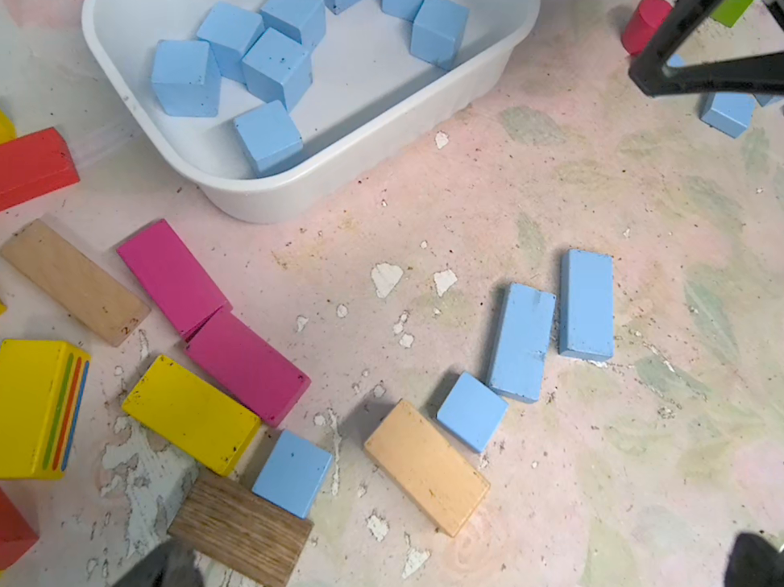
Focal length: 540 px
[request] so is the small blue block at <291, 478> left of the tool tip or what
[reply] Yep
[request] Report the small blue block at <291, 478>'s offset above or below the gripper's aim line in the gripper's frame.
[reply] Down by 12.7 cm
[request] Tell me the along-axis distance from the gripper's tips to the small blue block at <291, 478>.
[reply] 12.2 cm
